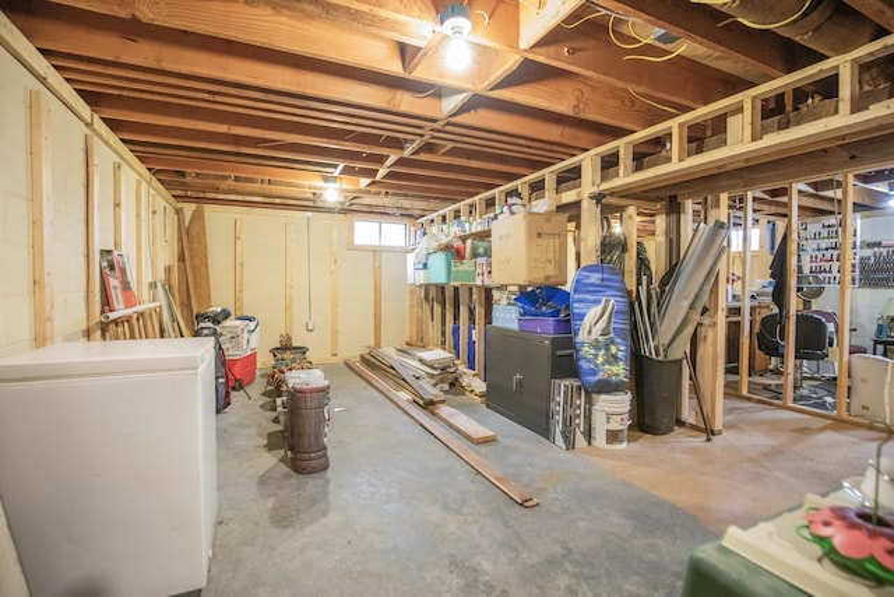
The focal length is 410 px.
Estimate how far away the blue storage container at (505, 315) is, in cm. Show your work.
Edge pixels: (491, 316), (519, 316)
Real size ≈ 26.2 cm
Apparent size = 519 − 491 = 28 px
Distance from the camera = focal length × real size / apparent size = 410 × 26.2 / 28 = 383.6 cm
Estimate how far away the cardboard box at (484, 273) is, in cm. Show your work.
Edge pixels: (483, 257), (485, 286)
Real size ≈ 30.4 cm
Apparent size = √((485 − 483)² + (286 − 257)²) = 29 px
Distance from the camera = focal length × real size / apparent size = 410 × 30.4 / 29 = 429.8 cm
